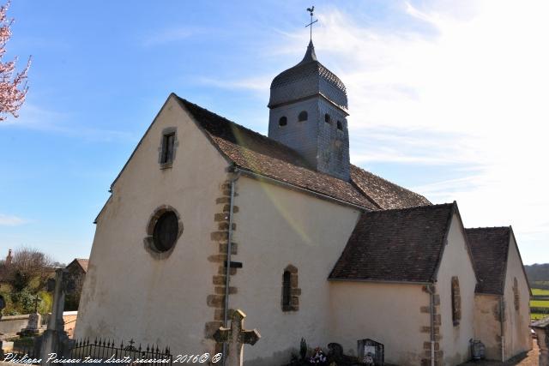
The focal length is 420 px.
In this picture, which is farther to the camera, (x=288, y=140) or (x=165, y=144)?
(x=288, y=140)

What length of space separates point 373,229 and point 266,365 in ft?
22.3

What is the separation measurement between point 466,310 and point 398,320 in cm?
370

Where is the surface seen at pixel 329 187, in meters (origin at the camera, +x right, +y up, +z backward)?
(2.15, -0.17, -16.30)

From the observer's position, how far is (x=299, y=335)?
12.8m

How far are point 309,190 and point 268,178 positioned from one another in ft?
6.98

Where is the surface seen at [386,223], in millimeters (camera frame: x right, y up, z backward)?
(4218, -1519, -15828)

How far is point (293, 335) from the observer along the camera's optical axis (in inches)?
496

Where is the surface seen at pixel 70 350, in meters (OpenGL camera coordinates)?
(-4.38, -3.60, -9.04)

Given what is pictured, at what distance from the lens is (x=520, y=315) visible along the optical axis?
17.7 m

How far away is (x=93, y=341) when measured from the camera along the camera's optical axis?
1286 cm

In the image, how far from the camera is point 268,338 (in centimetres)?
1161

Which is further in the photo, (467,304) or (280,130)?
(280,130)

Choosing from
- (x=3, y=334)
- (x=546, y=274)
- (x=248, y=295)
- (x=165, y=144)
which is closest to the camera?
(x=248, y=295)

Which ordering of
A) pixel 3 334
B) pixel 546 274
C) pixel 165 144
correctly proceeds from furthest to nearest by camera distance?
pixel 546 274
pixel 3 334
pixel 165 144

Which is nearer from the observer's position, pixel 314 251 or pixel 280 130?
pixel 314 251

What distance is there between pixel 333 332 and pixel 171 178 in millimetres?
7402

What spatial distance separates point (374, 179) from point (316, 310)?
1109 cm

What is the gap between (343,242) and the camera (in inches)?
614

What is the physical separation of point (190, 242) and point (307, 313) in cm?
452

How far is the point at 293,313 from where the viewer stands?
41.8ft

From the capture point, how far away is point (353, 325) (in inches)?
542

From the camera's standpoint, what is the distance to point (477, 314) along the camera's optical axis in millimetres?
15906
